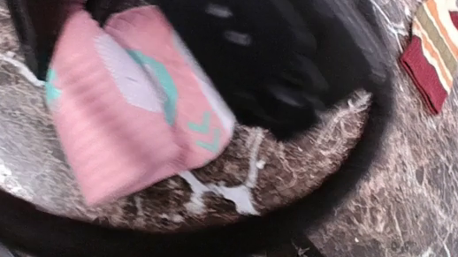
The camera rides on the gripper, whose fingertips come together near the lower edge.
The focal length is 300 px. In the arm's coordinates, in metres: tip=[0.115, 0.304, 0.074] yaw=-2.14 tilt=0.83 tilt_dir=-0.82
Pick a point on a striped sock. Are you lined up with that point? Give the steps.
Striped sock: at (431, 57)
Going straight down, the gripper lands at: (160, 233)
Error right in the picture ≈ 0.265 m
Error up in the picture ≈ 0.137 m
Picture right, in the arm's axes = (cos(yaw), sin(yaw)) = (cos(-2.14), sin(-2.14)) = (-0.539, -0.842)
Picture up, in the arm's axes = (-sin(yaw), cos(yaw)) = (0.842, -0.539)
Move = error right · picture right + error up · picture up = 0.265 · (-0.539, -0.842) + 0.137 · (0.842, -0.539) = (-0.027, -0.297) m
New position = tip + move = (0.115, 0.304) + (-0.027, -0.297) = (0.088, 0.007) m
Length of the move = √((-0.027)² + (-0.297)²) = 0.298 m
Lined up (within 0.02 m)? 0.298 ≥ 0.02, so no
